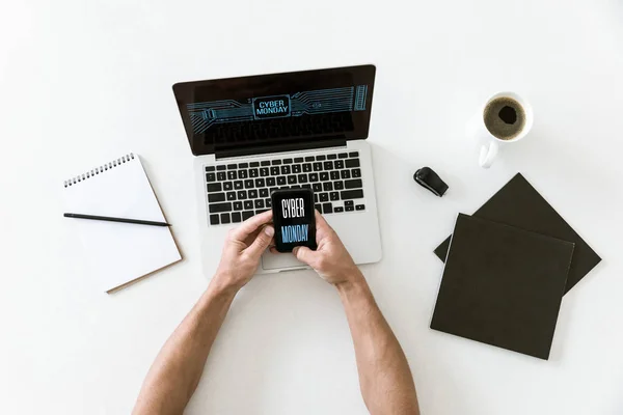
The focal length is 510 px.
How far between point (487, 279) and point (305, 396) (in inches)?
17.6

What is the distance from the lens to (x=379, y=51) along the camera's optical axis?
115 centimetres

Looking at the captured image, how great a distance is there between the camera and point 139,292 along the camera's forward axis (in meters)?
1.09

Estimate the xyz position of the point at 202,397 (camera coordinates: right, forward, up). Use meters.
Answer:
(-0.22, 1.05, -0.39)

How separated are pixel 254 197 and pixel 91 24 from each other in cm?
57

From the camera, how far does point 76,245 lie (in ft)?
3.65

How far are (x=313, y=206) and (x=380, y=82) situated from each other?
0.36 m

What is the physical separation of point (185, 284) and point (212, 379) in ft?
0.67

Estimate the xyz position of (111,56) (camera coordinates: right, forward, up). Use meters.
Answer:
(-0.46, 1.17, 0.35)

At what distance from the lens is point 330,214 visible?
1076 mm

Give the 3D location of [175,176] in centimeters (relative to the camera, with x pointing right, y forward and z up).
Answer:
(-30, 112, 7)

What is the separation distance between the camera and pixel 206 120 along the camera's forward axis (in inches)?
39.7

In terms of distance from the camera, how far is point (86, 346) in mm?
1082

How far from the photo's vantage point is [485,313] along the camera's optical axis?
1.05m

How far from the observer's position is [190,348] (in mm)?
1017

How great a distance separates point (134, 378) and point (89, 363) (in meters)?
0.10

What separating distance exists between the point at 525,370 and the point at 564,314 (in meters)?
0.14

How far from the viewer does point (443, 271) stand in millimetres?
1066
